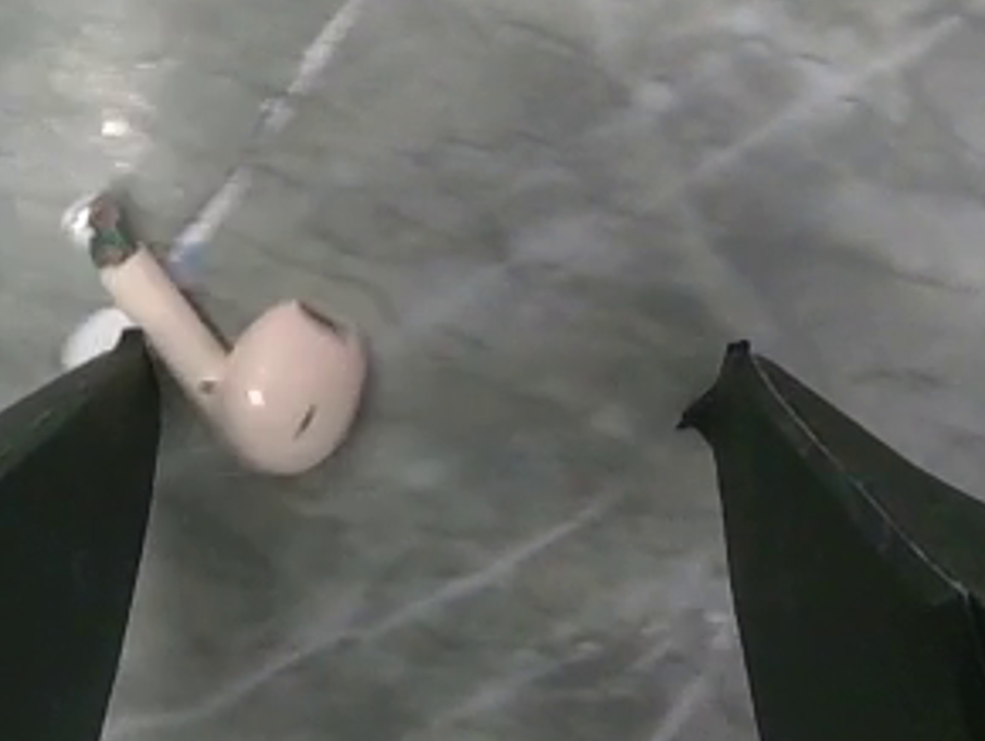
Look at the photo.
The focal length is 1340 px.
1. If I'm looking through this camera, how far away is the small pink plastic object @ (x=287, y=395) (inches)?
5.8
